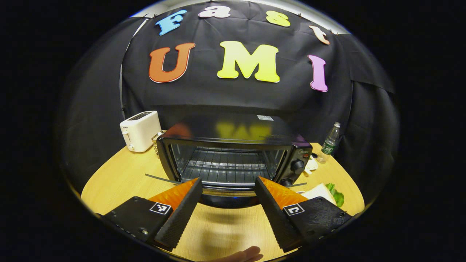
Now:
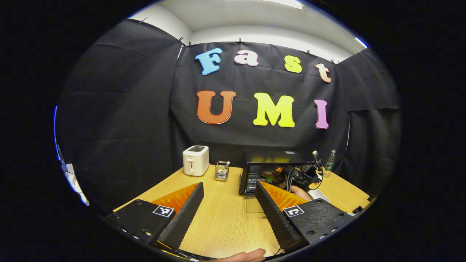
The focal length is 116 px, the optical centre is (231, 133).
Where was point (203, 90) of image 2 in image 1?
[157, 49]
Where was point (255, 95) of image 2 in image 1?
[222, 44]
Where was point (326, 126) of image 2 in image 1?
[324, 88]
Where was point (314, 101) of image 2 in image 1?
[308, 56]
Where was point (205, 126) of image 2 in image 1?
[157, 86]
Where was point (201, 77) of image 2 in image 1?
[157, 38]
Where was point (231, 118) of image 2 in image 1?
[187, 72]
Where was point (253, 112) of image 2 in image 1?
[217, 63]
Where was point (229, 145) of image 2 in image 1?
[185, 108]
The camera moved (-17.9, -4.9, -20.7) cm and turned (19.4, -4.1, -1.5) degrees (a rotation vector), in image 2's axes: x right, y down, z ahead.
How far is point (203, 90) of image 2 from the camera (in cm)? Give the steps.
In image 1: (157, 49)
Lens distortion: too large to triangulate
Depth by eye ≈ 80.3 cm
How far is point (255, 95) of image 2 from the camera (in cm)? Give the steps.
In image 1: (222, 44)
Lens distortion: too large to triangulate
Depth by eye ≈ 79.4 cm
